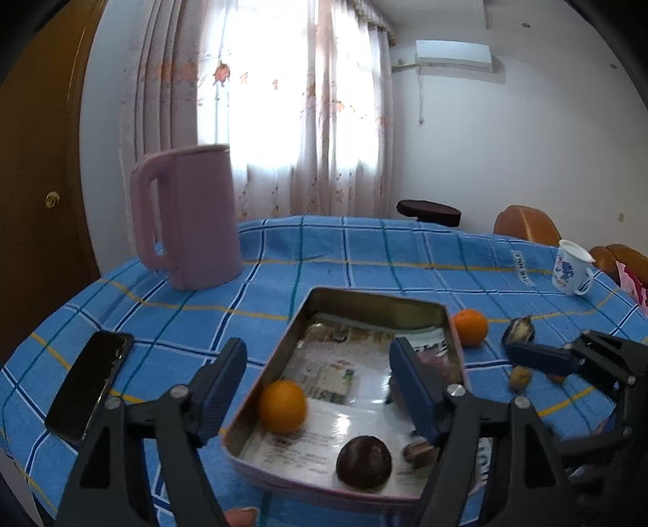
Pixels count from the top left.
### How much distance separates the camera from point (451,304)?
approximately 12.4 inches

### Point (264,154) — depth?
approximately 44.8 inches

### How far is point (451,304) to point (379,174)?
approximately 83.0 inches

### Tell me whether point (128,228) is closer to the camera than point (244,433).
nope

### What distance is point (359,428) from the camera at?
approximately 6.4 inches

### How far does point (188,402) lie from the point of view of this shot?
approximately 2.7 inches

